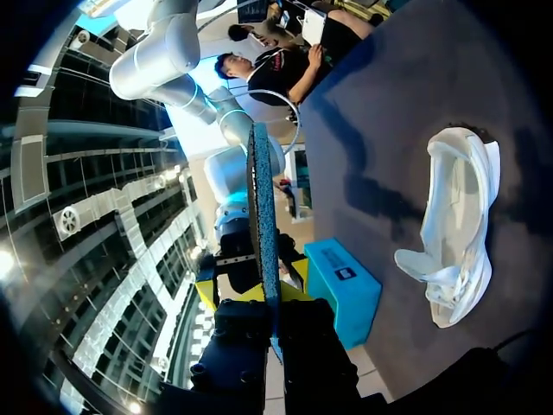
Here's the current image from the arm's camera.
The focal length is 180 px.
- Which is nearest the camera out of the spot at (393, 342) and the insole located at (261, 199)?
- The insole located at (261, 199)
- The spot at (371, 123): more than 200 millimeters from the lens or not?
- Yes
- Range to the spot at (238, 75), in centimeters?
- Approx. 104.3 centimeters
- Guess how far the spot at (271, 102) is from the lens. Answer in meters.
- Approx. 1.111 meters
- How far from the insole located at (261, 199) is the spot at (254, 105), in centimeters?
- Approx. 198.2 centimeters
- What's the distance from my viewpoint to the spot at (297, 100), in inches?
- Approx. 41.4 inches
